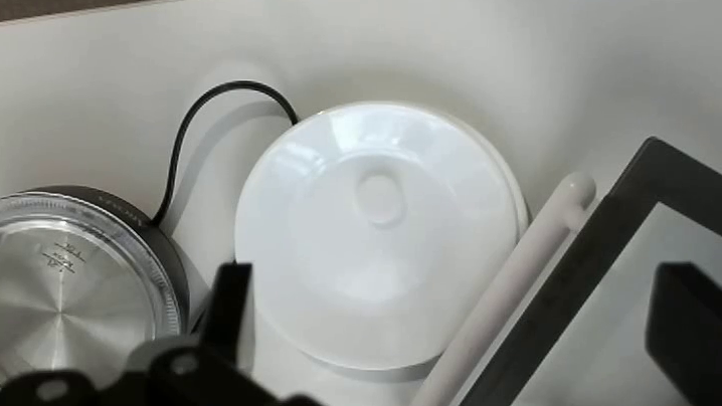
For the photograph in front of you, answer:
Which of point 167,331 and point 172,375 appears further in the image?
point 167,331

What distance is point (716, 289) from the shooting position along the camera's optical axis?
0.470ft

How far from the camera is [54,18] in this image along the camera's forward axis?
0.441m

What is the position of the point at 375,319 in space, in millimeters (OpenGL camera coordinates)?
(9, -75, -476)

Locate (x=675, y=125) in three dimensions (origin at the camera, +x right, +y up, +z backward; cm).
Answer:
(18.3, 4.6, -44.4)

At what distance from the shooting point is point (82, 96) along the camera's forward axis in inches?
17.85

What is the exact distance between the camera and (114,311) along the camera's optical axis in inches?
16.28

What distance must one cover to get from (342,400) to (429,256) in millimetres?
125

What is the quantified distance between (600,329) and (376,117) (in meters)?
0.200

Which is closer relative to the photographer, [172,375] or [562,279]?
[172,375]

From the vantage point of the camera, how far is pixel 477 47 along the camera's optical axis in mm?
437

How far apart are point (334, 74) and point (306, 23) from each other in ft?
0.113

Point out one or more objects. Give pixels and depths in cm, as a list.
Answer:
- white plate (373, 242): 46.4 cm

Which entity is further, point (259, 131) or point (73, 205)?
point (259, 131)

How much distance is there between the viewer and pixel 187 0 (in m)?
0.435

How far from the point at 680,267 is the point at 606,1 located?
31.1 cm

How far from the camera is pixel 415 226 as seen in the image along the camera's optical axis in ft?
1.506

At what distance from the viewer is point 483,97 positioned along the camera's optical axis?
444 mm
